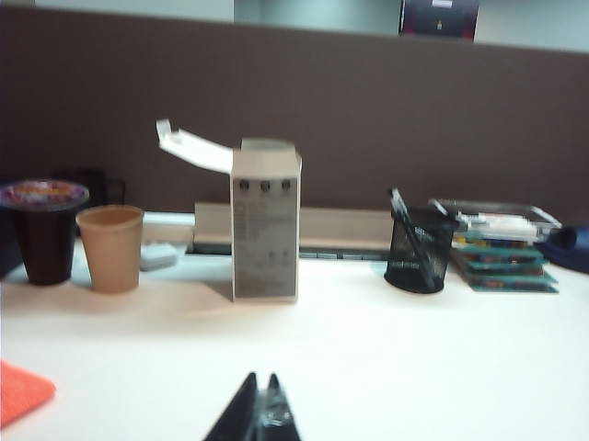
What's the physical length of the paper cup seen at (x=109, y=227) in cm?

about 11.0 cm

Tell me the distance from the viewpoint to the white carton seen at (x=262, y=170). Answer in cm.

about 45.6 cm

